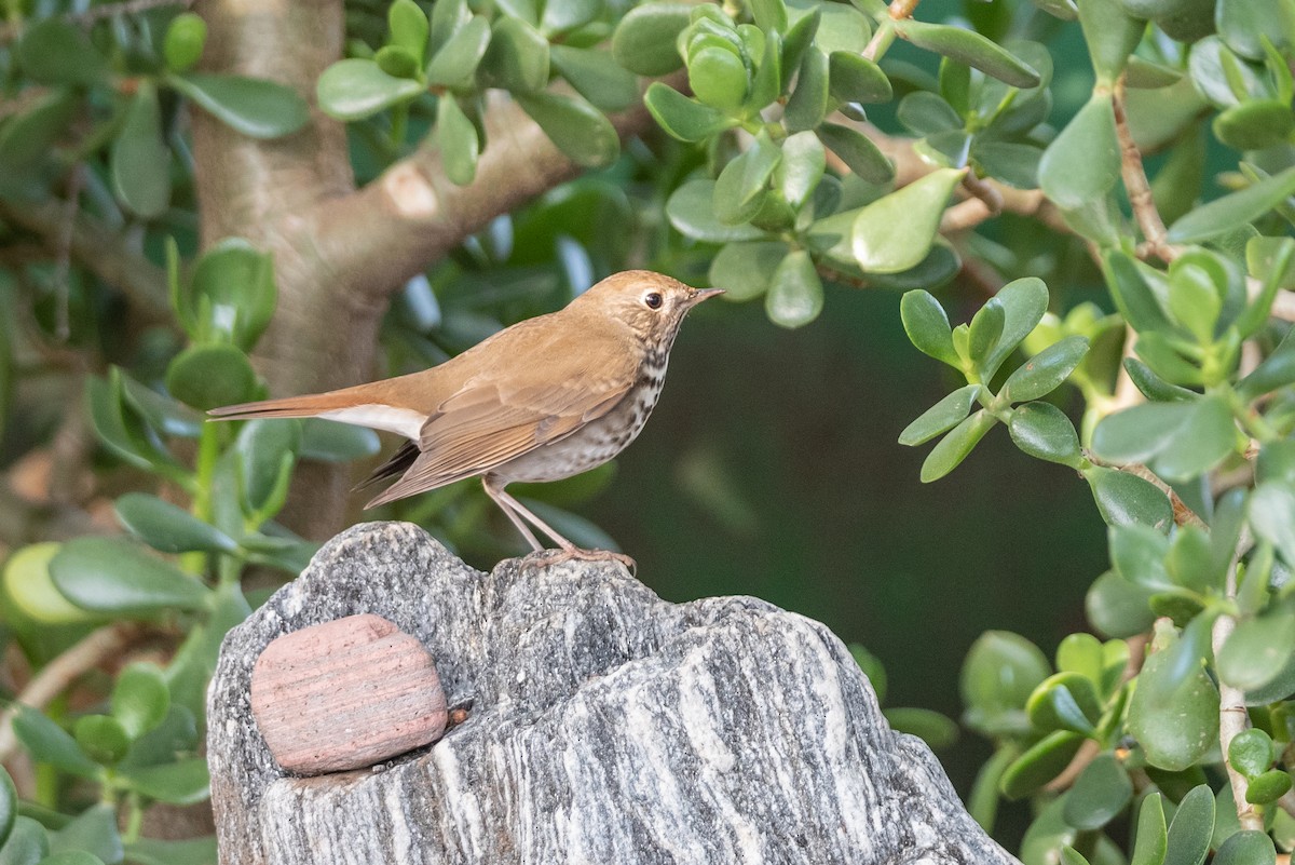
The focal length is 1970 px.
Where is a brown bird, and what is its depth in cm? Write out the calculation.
Location: (520, 399)
Opposite edges: (214, 415), (719, 291)
Apparent size = sqrt((719 - 214)**2 + (415 - 291)**2) = 520 px
True size ~ 17.9 cm
Depth = focal length * true size / apparent size = 1970 * 17.9 / 520 = 67.8 cm
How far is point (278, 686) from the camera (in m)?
0.524
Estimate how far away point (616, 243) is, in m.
0.813
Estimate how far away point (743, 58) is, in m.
0.515
